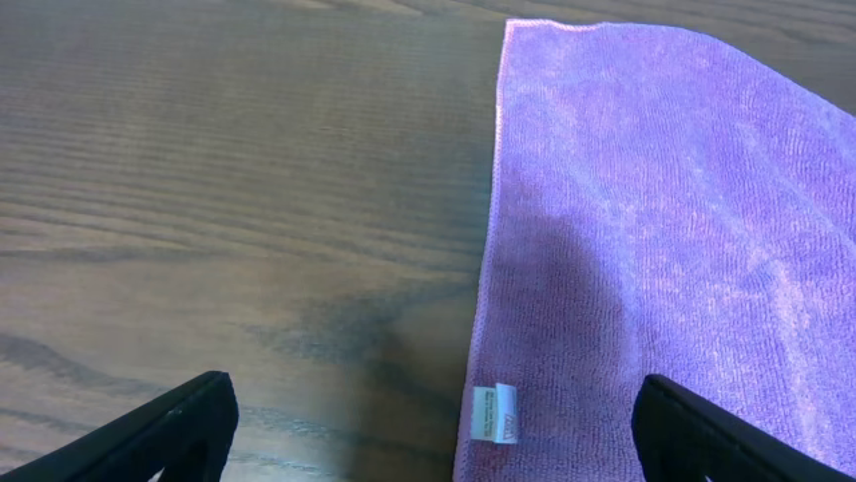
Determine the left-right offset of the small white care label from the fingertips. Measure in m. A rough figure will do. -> 0.03 to the right
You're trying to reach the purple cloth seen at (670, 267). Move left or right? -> right
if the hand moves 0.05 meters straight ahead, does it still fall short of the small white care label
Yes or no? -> Yes.
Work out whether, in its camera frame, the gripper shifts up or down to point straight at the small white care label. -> down
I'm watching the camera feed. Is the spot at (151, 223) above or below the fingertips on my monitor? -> Above.
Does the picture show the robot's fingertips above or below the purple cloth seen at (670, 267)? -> Below.
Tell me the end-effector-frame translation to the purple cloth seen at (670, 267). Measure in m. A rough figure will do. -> 0.12 to the right, then 0.03 down, then 0.12 forward
